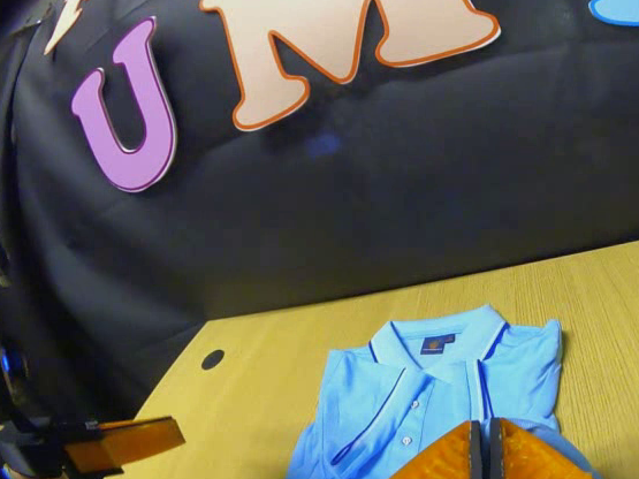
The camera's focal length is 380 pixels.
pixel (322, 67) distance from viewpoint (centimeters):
41
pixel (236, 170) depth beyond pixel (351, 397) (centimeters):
16
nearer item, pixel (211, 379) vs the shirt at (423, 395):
shirt at (423, 395)
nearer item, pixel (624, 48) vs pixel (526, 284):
pixel (624, 48)
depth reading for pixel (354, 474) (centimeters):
28
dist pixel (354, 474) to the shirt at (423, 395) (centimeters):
12
